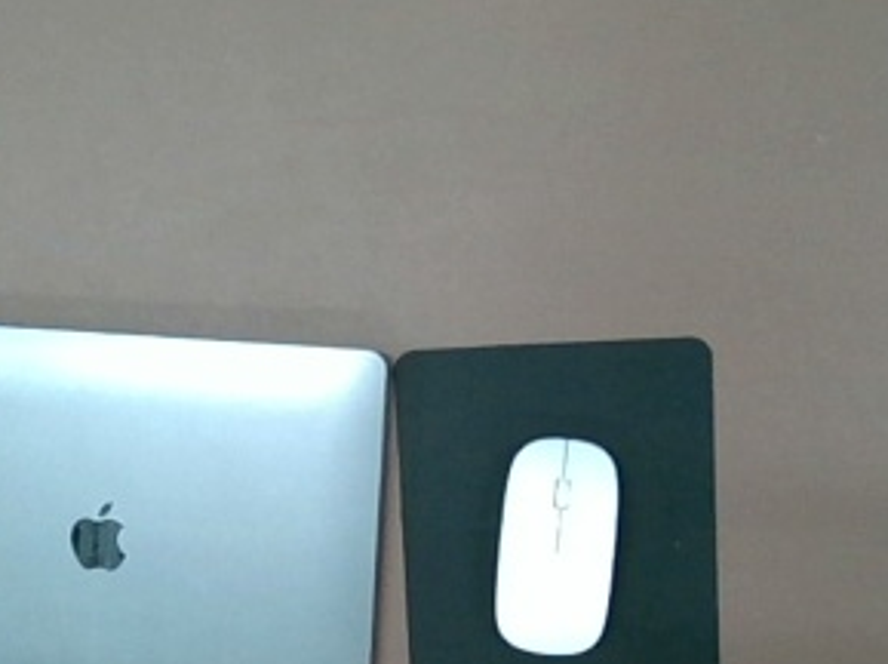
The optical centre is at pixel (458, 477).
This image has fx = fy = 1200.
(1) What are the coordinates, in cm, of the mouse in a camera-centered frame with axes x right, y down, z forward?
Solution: (5.0, 3.4, 61.7)
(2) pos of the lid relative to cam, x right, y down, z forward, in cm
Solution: (-19.0, 2.8, 64.2)
